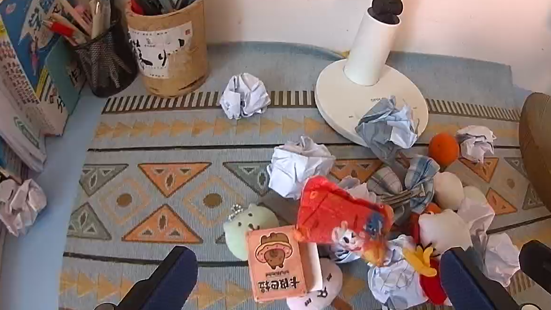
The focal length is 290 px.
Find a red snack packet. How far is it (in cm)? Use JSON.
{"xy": [339, 214], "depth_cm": 22.2}
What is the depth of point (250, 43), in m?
0.39
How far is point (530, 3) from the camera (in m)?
0.34
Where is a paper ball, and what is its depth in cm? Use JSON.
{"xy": [244, 96], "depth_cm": 30.9}
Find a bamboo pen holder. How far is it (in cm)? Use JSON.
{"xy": [171, 48], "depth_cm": 27.7}
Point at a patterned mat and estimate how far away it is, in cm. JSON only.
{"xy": [140, 176], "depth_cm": 27.5}
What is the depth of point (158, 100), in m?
0.33
